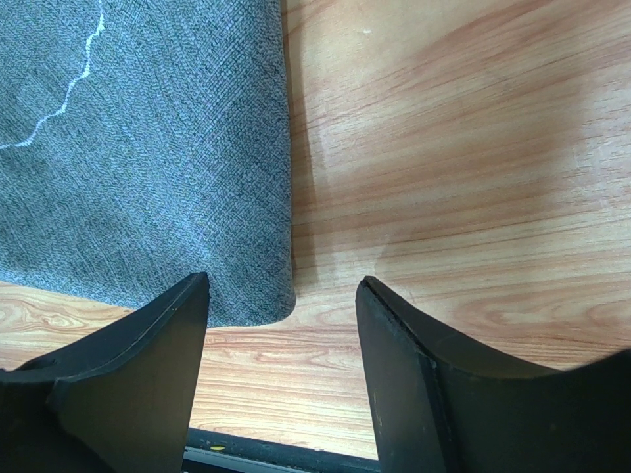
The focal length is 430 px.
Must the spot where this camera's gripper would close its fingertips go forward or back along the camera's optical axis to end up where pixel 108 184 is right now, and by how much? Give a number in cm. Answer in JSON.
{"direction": "forward", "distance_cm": 2.7}

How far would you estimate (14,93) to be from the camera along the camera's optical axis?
0.183 m

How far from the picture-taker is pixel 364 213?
0.152m

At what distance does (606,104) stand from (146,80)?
5.68 inches

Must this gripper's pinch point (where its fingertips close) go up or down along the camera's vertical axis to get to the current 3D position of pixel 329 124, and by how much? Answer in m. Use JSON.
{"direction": "up", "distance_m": 0.055}

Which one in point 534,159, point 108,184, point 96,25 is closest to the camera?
point 534,159

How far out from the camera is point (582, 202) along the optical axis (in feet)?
0.408

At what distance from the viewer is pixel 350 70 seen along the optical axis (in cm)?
13.6

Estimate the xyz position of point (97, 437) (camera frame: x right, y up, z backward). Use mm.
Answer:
(-33, -31, -62)

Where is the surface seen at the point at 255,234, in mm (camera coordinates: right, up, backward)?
(-22, 1, -152)

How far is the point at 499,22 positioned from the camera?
11.6 cm

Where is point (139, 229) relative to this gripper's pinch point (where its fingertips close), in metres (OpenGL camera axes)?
(-0.063, 0.020, -0.027)

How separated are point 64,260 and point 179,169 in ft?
0.245

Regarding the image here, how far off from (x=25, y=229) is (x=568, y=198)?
210 millimetres

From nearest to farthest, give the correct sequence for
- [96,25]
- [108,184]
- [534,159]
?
[534,159] → [96,25] → [108,184]

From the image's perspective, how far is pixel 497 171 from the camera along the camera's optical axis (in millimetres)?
130

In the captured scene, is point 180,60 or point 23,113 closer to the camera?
point 180,60

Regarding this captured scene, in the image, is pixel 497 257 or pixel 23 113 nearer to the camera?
pixel 497 257

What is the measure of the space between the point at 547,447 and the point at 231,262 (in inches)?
4.83

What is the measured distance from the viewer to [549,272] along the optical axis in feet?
0.442

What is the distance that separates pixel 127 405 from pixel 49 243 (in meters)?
0.141

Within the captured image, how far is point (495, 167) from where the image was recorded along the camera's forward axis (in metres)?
0.130

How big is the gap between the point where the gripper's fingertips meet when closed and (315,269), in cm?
2.4

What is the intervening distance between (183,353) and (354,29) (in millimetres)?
108

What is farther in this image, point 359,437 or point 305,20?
point 359,437

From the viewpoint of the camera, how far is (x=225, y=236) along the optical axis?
0.154m

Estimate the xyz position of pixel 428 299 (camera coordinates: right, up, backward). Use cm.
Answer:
(4.0, -2.3, -15.5)
